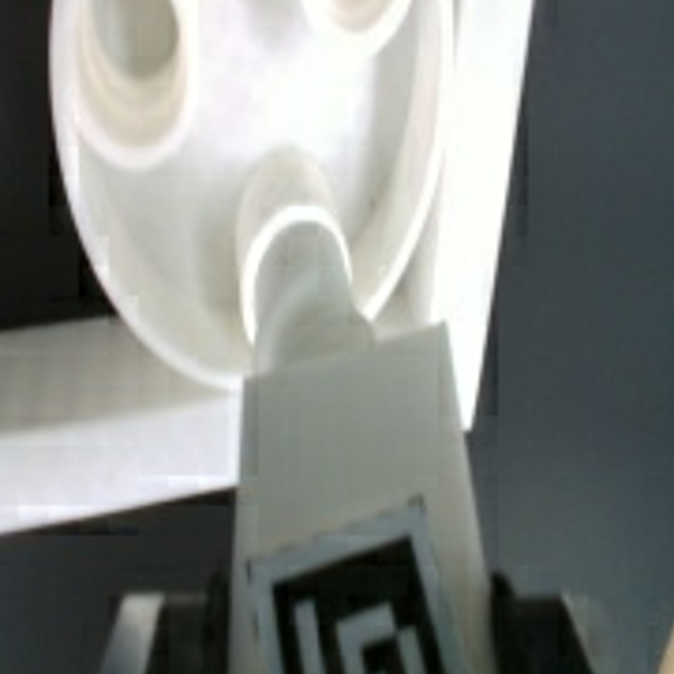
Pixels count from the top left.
What's the range from the camera to the spot at pixel x=114, y=350? -> 0.190 m.
distance camera the spot at pixel x=413, y=226 -> 0.179 m.
camera to the spot at pixel x=443, y=1 distance pls -> 0.157 m.
